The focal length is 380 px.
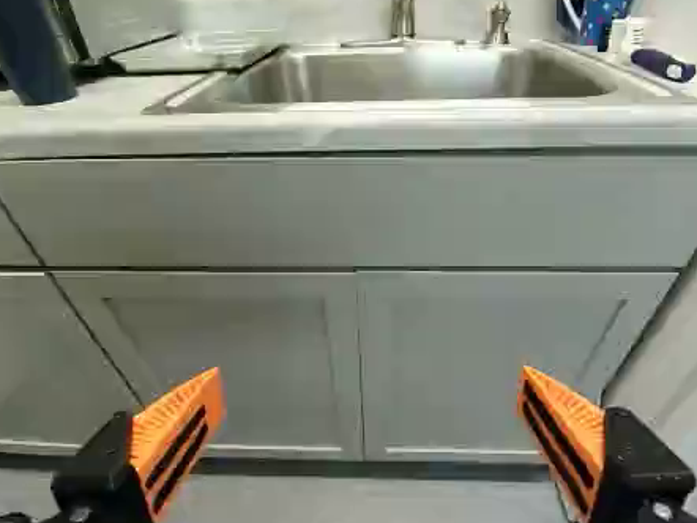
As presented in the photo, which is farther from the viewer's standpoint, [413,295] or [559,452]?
[413,295]

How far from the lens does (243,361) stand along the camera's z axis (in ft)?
2.185

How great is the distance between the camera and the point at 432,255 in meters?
0.503

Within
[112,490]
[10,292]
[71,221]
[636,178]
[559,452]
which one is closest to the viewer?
[112,490]

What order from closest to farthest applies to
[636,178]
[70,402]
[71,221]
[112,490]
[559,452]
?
[112,490], [559,452], [636,178], [71,221], [70,402]

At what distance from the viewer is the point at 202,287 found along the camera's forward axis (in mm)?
565

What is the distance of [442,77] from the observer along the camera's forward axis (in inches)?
31.46

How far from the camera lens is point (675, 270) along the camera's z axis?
0.490 m

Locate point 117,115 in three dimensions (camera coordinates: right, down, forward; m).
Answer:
(-0.264, -0.165, 0.457)

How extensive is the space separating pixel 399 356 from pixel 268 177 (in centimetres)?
36.0

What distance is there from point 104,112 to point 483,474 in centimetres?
98.4

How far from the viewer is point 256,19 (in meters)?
0.892

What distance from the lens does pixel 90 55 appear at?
1.971 ft

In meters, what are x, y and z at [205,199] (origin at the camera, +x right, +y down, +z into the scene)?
(-0.174, -0.074, 0.477)

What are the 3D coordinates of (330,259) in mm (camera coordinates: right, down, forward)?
(-24, -1, 518)

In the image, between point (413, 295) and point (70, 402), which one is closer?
point (413, 295)

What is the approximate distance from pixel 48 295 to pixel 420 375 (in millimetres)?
617

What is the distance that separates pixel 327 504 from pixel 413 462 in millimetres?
225

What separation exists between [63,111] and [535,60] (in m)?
0.776

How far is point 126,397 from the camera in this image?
0.763 meters

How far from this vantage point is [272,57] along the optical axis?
757 millimetres

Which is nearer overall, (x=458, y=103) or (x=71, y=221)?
(x=458, y=103)

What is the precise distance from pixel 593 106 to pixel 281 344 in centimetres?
53.5
